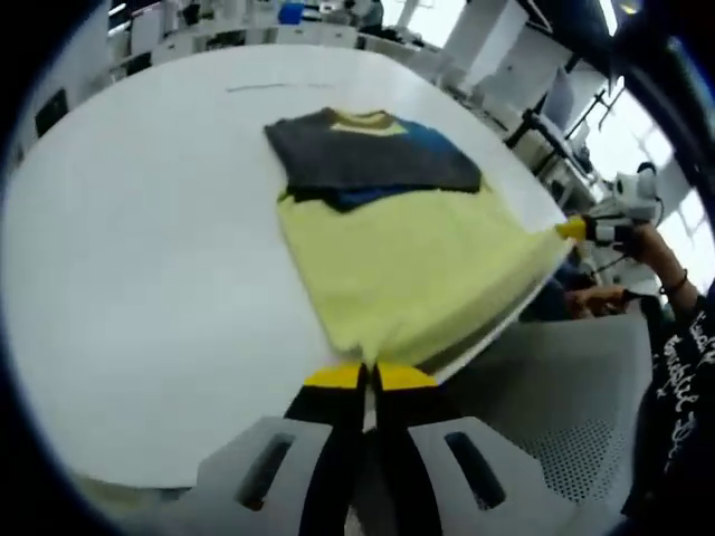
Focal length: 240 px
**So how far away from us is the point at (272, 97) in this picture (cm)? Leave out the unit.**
33.9

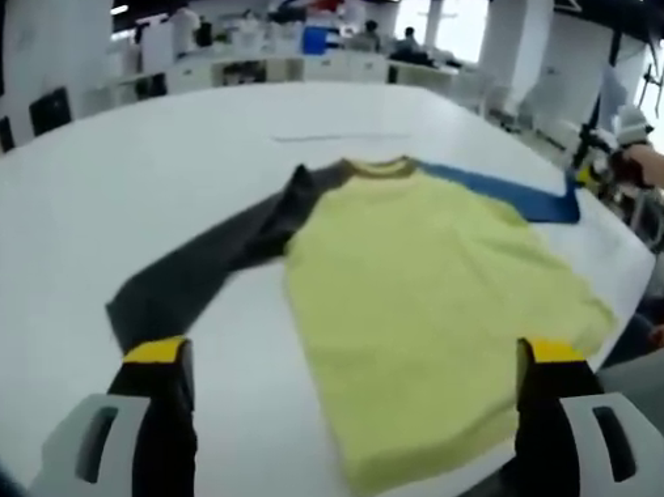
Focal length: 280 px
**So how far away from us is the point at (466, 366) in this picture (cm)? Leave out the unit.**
19.7

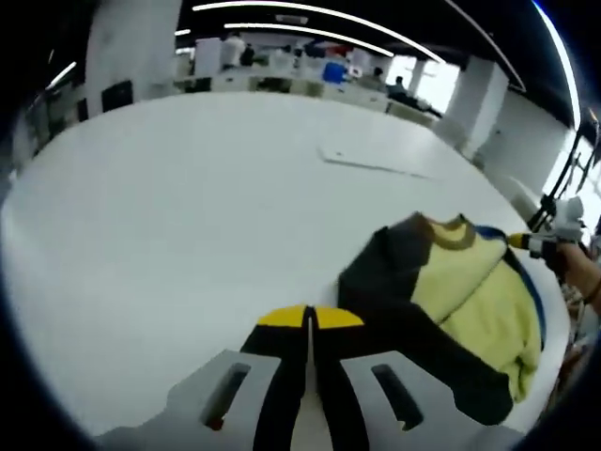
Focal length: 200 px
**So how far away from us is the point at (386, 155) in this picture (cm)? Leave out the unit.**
38.0

